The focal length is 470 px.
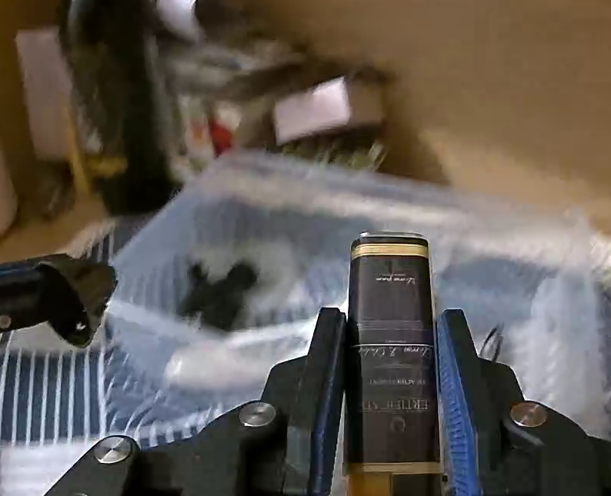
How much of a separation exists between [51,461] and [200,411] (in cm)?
10.0

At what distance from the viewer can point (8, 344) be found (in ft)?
0.93

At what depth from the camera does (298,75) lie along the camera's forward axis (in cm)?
37.4

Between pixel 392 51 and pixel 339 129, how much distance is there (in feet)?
0.28

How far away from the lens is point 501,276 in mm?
326

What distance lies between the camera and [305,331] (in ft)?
0.89

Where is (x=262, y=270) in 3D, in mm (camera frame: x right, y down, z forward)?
(-32, 16, 350)

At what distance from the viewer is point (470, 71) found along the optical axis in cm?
35.1

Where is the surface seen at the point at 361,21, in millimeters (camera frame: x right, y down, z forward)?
(44, -198, 383)

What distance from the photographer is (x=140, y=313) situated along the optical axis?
0.736 ft

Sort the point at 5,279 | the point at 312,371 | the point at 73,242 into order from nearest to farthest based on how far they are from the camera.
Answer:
the point at 312,371
the point at 5,279
the point at 73,242

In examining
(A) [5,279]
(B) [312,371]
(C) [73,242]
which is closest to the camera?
(B) [312,371]

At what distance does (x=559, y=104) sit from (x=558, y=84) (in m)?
0.02

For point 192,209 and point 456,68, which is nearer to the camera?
point 192,209

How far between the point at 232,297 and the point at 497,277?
0.19 metres

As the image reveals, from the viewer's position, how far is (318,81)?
370 millimetres

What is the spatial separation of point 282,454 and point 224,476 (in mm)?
13

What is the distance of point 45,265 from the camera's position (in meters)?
0.16

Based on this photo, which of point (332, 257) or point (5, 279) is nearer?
point (5, 279)

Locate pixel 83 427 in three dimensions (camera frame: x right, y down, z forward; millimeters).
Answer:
(-137, 108, 250)

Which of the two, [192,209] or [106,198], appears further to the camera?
[106,198]

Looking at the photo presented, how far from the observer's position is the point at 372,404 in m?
0.11

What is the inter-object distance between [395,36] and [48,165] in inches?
15.83
